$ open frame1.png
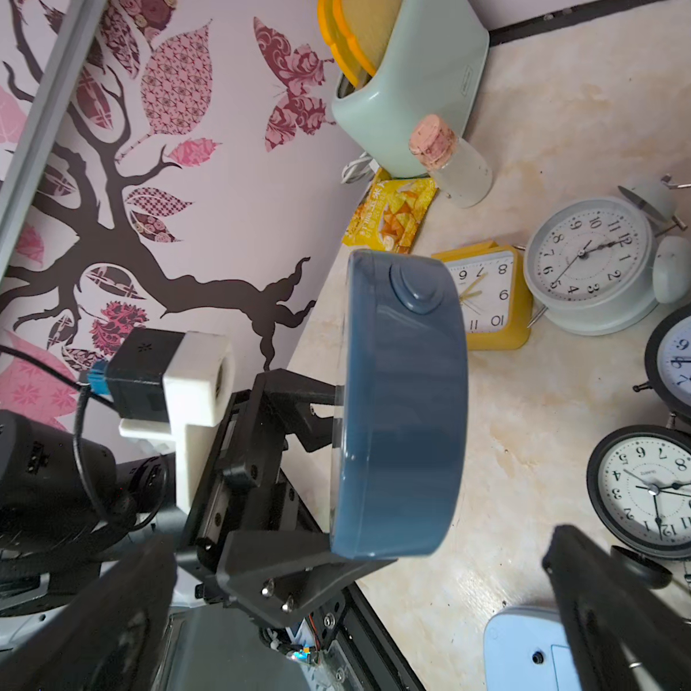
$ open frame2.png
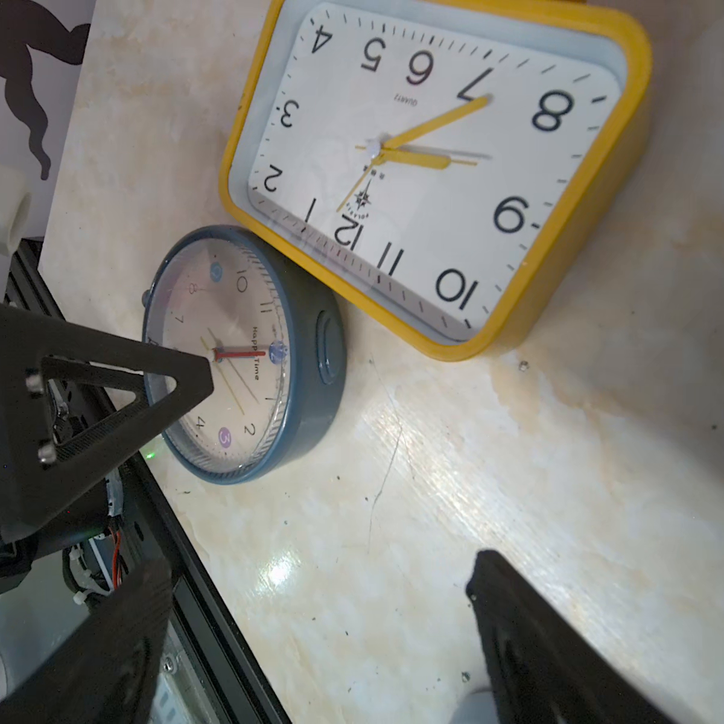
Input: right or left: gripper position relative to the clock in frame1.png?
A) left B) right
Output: A)
